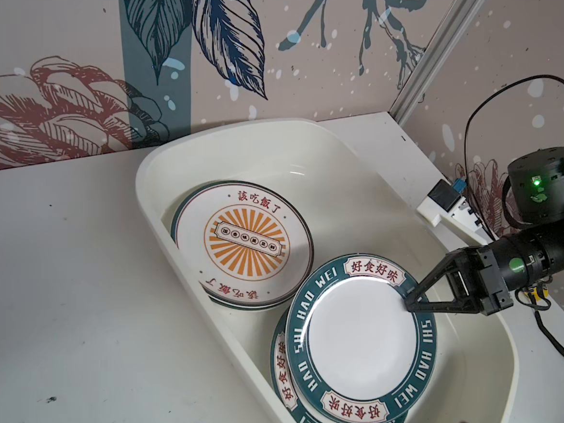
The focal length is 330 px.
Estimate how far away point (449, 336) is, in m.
0.497
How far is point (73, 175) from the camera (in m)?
0.398
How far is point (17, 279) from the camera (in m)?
0.316
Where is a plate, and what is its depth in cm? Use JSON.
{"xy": [363, 347], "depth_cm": 38.0}
